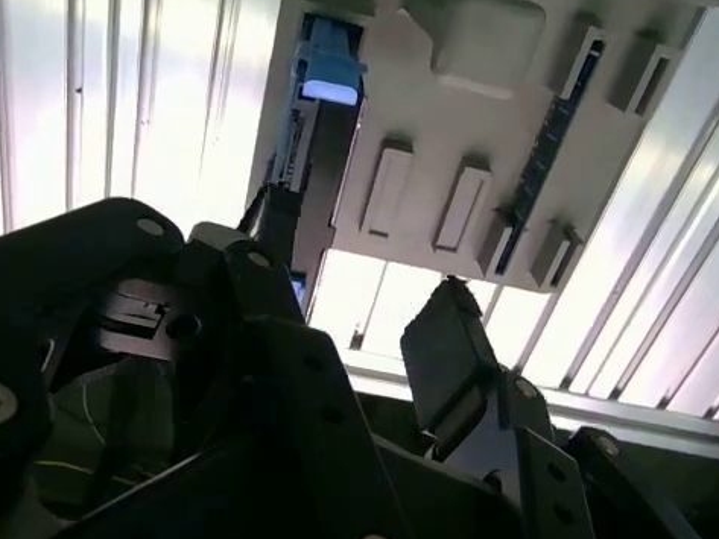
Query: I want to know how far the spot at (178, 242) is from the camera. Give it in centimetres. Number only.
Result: 10.4
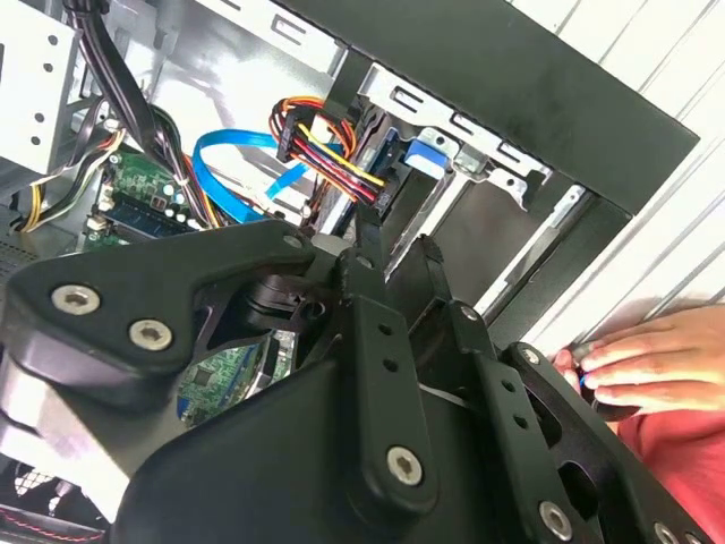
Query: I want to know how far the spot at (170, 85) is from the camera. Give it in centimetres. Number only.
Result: 32.1
